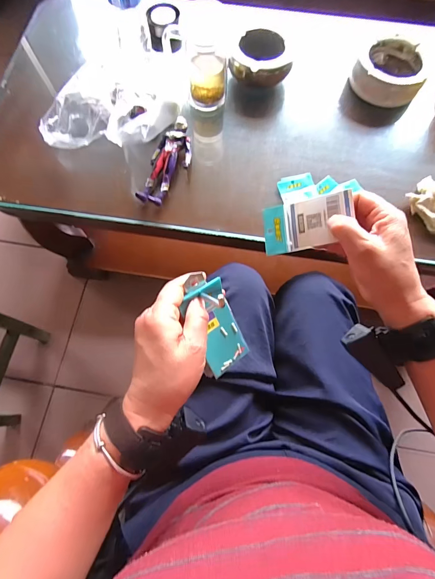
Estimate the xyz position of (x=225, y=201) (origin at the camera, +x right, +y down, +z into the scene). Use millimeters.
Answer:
(14, -159, 564)

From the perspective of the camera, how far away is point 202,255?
88.6 cm

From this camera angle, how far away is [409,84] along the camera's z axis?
1.971ft

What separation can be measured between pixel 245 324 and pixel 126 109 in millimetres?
402

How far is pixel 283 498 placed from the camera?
0.300m

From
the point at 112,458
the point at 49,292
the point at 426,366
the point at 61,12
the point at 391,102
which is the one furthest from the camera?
the point at 49,292

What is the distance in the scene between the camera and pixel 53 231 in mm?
838

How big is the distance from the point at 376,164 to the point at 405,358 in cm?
41.5

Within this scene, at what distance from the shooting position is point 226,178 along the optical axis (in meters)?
0.579

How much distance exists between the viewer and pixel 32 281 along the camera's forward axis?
3.116 ft

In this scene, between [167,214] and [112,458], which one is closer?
[112,458]

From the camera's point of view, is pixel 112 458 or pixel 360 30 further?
pixel 360 30

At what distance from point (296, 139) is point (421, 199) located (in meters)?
0.247

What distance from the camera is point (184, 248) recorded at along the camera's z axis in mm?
883

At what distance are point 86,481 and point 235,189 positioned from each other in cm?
48.4

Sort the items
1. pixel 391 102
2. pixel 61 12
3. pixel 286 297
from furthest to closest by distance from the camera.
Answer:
pixel 61 12
pixel 391 102
pixel 286 297

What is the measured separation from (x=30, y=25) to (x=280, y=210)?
0.760 m

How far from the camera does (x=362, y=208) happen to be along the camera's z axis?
0.322 meters

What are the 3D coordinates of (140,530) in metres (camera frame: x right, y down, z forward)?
(-0.086, 0.270, 0.351)

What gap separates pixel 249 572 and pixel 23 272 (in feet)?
3.289

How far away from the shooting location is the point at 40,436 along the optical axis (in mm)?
851

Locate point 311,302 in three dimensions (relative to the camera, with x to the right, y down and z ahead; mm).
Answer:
(153, 21, 511)

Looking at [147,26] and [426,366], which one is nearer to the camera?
[426,366]
